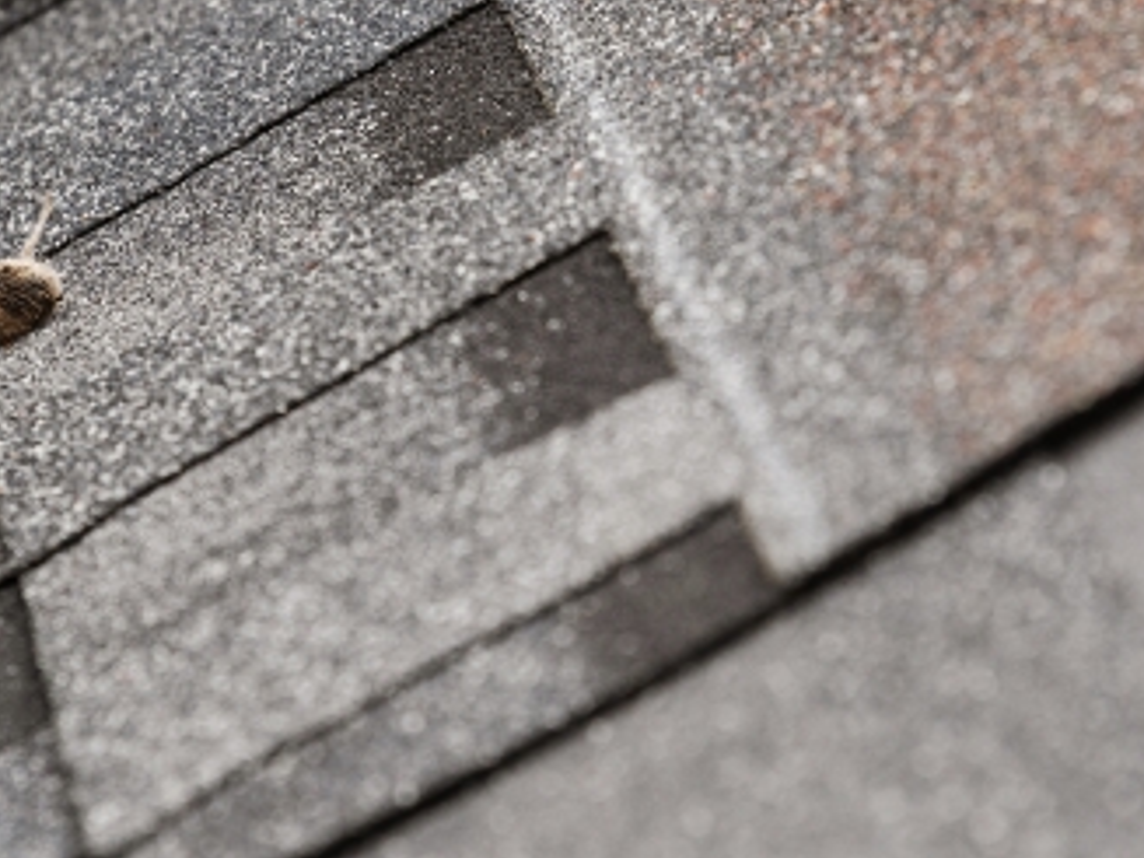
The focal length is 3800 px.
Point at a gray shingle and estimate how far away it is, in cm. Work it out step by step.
Location: (365, 541)
Endpoints: (57, 730), (666, 365)
Span in pixels = sqrt((666 - 57)**2 + (730 - 365)**2) = 710 px
Actual span ~ 14.3 cm
Distance = focal length * actual span / span in pixels = 3800 * 14.3 / 710 = 76.5 cm
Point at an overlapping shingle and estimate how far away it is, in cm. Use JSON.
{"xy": [278, 274], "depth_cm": 83.4}
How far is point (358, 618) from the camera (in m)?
0.751
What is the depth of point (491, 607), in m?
0.742
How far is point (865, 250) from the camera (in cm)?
76.6
